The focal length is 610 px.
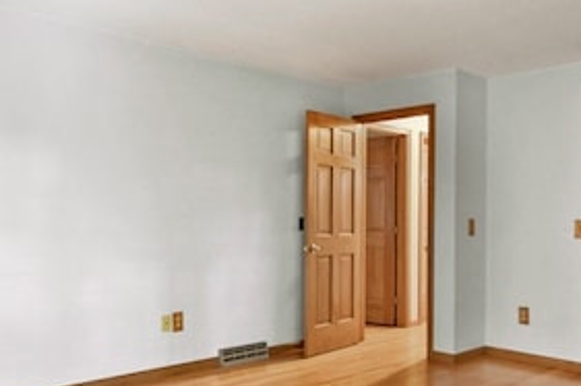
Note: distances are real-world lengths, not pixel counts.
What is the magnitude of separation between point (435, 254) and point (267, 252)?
4.45ft

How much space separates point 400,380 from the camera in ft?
13.7

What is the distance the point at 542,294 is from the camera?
180 inches

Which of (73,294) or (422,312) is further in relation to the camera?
(422,312)

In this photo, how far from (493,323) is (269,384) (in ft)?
6.52

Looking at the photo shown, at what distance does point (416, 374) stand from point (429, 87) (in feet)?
7.46

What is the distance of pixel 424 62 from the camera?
461 cm

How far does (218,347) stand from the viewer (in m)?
4.58

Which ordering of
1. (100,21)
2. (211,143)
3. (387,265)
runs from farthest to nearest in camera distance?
(387,265), (211,143), (100,21)

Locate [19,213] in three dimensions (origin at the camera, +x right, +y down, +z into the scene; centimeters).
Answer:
(-159, 13, 370)

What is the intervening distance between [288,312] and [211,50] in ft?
7.19

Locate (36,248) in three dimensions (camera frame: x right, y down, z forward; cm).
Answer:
(-152, 35, 377)

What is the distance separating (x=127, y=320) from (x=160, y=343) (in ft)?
1.01

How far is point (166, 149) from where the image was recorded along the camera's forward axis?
437 cm

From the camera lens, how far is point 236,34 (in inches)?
158

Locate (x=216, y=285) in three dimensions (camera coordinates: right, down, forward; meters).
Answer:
(-0.55, 0.71, 4.61)

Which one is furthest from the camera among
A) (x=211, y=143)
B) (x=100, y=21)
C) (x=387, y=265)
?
(x=387, y=265)

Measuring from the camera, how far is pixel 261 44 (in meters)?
4.22

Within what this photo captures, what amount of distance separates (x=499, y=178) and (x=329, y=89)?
1.69 metres

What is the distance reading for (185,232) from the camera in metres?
4.45

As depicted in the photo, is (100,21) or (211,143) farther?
(211,143)

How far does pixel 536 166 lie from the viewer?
15.3ft
